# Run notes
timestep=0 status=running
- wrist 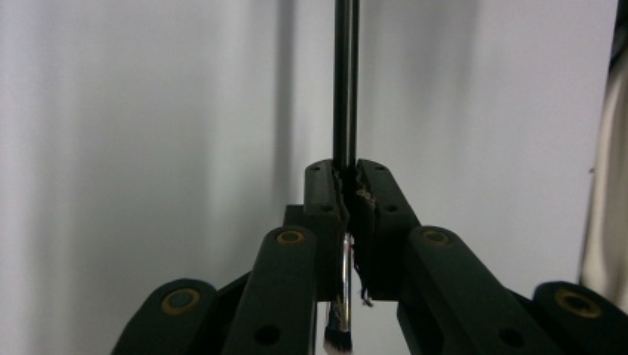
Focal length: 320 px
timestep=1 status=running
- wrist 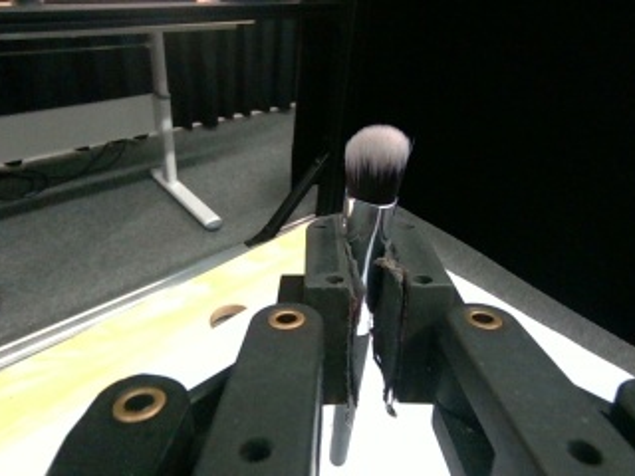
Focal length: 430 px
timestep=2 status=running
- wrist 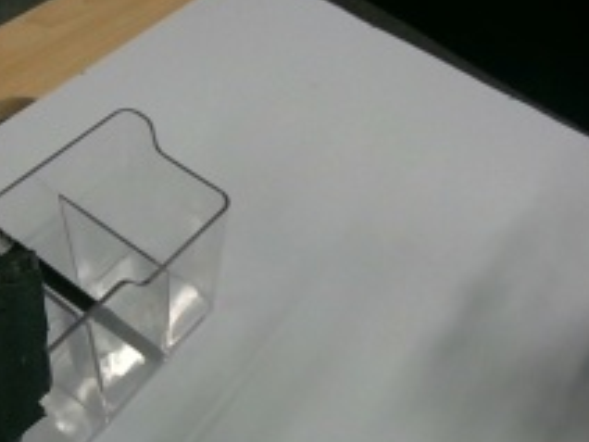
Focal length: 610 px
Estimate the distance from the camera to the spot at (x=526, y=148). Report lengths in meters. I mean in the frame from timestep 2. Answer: 0.444 meters.
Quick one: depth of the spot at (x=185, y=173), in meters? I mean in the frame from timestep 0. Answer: 0.144 meters.
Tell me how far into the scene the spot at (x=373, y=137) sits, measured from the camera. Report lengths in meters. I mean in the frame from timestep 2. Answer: 0.424 meters.
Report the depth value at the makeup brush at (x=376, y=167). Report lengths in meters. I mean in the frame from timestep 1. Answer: 0.084 meters.
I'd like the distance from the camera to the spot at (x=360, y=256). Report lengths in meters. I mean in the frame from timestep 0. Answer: 0.084 meters.
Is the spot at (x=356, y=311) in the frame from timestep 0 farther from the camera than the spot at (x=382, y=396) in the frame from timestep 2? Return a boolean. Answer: False
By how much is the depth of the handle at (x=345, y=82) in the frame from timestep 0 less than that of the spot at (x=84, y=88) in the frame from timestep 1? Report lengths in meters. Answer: 1.842 meters.
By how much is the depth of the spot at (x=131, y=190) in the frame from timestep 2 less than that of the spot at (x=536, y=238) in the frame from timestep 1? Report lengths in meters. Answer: 0.846 meters.
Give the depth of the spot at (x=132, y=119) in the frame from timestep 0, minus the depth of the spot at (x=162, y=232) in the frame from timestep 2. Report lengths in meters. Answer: -0.141 meters.
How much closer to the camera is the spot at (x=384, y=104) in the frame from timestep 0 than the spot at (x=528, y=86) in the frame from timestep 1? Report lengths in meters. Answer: 0.866 meters.
